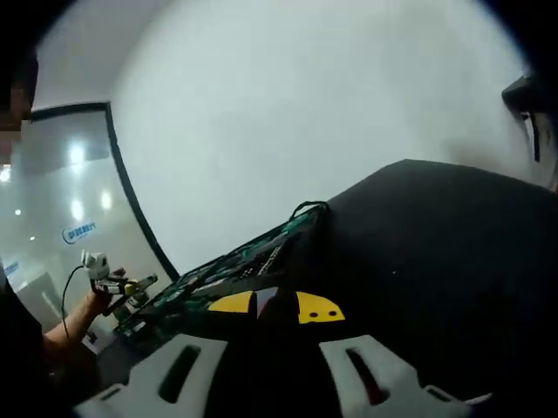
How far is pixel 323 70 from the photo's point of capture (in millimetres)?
437

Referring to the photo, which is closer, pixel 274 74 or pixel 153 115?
pixel 274 74

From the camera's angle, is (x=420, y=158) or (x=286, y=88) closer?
(x=420, y=158)

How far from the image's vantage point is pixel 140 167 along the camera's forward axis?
2.739ft

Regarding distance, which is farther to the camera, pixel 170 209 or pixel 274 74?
pixel 170 209

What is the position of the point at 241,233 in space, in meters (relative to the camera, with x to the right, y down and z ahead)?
(-0.147, 0.096, 0.709)

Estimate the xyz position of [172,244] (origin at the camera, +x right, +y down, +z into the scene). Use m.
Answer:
(-0.603, 0.197, 0.899)

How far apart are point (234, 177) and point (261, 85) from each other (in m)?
0.342

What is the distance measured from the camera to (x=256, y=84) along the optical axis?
1.695 ft

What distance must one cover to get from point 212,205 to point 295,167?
0.375 m

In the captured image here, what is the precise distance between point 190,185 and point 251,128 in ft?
1.221

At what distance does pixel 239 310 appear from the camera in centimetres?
8.4

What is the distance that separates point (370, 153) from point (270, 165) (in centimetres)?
31.6

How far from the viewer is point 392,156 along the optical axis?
0.454 metres

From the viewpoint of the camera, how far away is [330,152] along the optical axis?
0.518 meters

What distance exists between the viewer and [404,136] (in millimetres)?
421

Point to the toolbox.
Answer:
(235, 266)

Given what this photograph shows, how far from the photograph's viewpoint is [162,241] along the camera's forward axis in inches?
36.57
